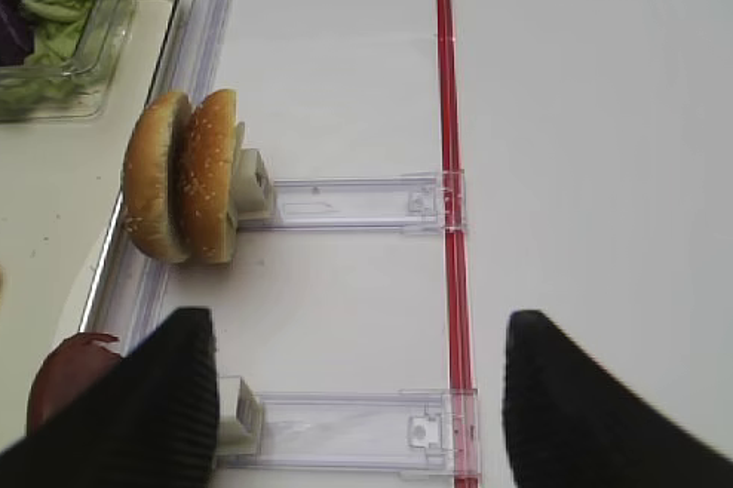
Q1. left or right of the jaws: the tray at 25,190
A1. Left.

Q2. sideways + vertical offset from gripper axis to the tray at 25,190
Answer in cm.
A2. 20.2 cm to the left, 10.3 cm down.

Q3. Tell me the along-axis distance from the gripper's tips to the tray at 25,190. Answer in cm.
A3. ~30.7 cm.

